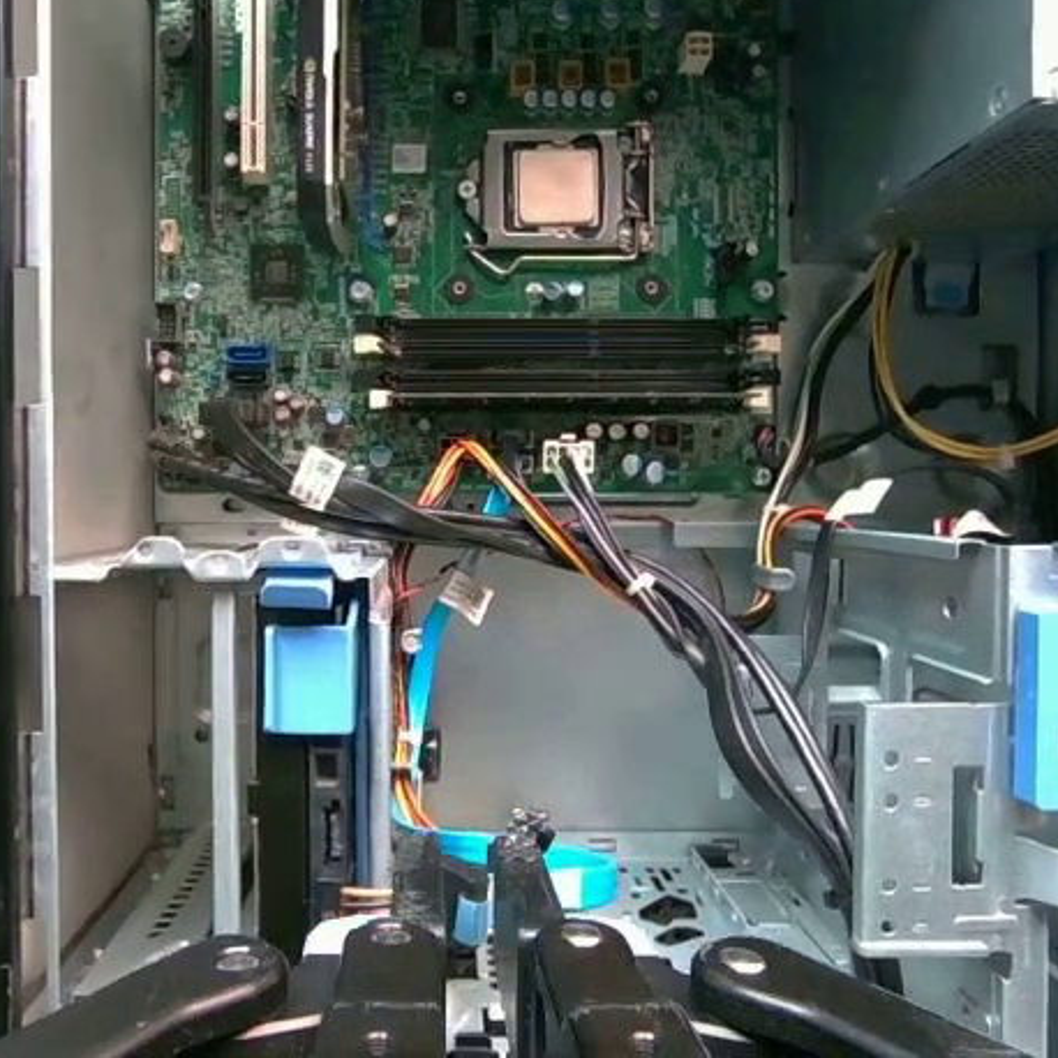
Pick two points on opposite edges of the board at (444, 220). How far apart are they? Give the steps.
True span: about 24.2 cm
Opposite edges: (158, 219), (777, 223)
Apparent span = sqrt((777 - 158)^2 + (223 - 219)^2) = 619 px
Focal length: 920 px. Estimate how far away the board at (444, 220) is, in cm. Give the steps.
Distance = focal length * true span / apparent span = 920 * 24.2 / 619 = 36.0 cm
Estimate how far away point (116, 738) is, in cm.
32.4
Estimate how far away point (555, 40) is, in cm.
35.4
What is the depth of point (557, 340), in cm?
34.9
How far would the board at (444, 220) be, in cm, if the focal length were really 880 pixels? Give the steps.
Distance = focal length * true span / apparent span = 880 * 24.2 / 619 = 34.4 cm
